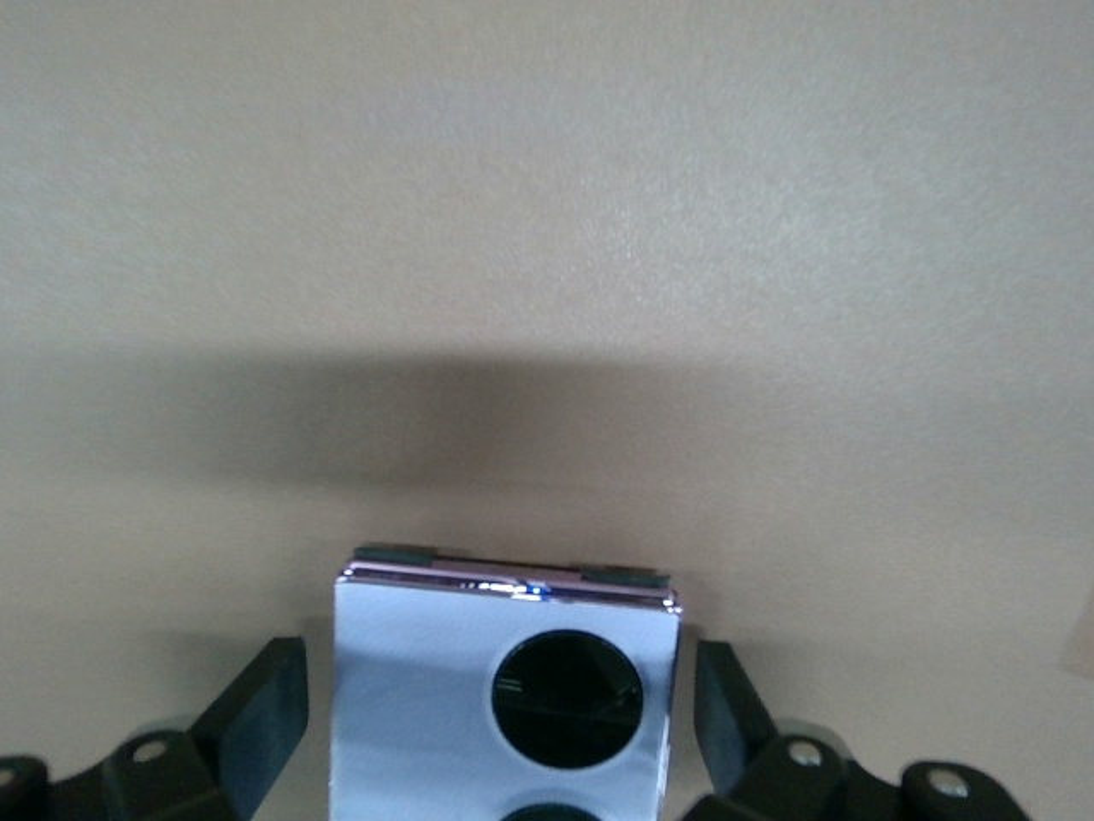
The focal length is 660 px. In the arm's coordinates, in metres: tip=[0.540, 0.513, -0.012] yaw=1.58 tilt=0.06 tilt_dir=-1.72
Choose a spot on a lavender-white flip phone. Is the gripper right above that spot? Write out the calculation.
Lavender-white flip phone: at (429, 686)
Going straight down, the gripper lands at: (507, 654)
Gap right in the picture ~ -0.013 m
Gap up in the picture ~ 0.005 m, after correcting for the viewing angle (in raw pixels, the point is below the landing spot)
Picture right, in the arm's axes = (cos(yaw), sin(yaw)) = (cos(1.58), sin(1.58)) = (-0.009, 1.000)
Picture up, in the arm's axes = (-sin(yaw), cos(yaw)) = (-1.000, -0.009)
Move = gap right * picture right + gap up * picture up = -0.013 * (-0.009, 1.000) + 0.005 * (-1.000, -0.009) = (-0.005, -0.013) m
New position = tip + move = (0.540, 0.513) + (-0.005, -0.013) = (0.535, 0.500) m
Distance to move = sqrt((-0.005)**2 + (-0.013)**2) = 0.014 m
Lined up (within 0.02 m)? 0.014 < 0.02, so yes
